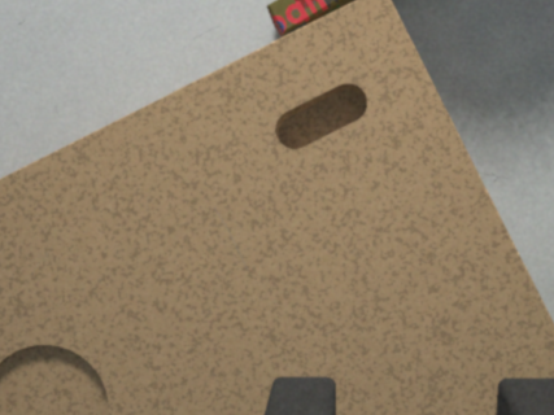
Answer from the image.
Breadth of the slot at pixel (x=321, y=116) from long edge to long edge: 1.2 cm
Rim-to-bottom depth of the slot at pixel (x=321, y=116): 0.9 cm
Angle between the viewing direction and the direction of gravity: 7 degrees
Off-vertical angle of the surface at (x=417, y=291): 90 degrees
